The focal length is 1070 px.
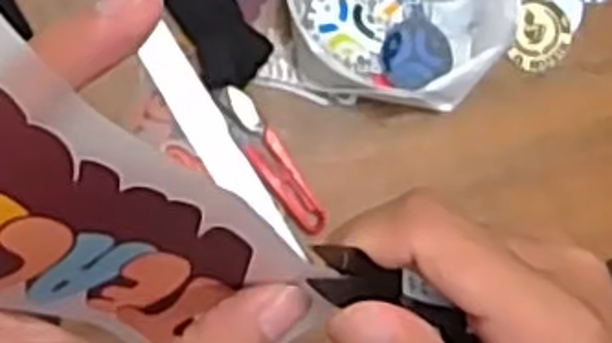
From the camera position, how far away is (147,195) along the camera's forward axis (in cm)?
21.8

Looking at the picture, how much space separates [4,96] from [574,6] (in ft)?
2.197

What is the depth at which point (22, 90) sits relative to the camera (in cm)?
19.9

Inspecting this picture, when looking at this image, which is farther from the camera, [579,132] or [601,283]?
[579,132]

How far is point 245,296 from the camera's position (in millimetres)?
252

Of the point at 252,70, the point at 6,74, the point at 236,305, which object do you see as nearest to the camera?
the point at 6,74

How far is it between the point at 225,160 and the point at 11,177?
0.550 metres

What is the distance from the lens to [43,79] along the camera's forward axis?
0.198 meters

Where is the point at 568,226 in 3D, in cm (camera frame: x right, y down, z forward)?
(19.4, 4.0, 79.6)

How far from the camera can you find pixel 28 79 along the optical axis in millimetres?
198

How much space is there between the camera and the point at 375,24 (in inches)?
29.88

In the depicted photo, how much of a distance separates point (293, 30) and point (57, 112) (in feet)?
1.872

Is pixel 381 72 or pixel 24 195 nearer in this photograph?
pixel 24 195

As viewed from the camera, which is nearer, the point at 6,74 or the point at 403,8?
the point at 6,74

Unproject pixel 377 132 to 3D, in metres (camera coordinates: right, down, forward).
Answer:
(0.052, -0.028, 0.777)

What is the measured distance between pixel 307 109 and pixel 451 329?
49.9 centimetres

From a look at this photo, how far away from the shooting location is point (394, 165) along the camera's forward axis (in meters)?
0.770

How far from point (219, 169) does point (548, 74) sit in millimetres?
257

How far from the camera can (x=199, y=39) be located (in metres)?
0.749

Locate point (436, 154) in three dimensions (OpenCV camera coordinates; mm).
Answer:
(95, -12, 781)

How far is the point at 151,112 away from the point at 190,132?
0.031 metres

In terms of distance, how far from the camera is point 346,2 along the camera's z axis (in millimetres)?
759

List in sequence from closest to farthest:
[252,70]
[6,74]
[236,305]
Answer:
[6,74] < [236,305] < [252,70]
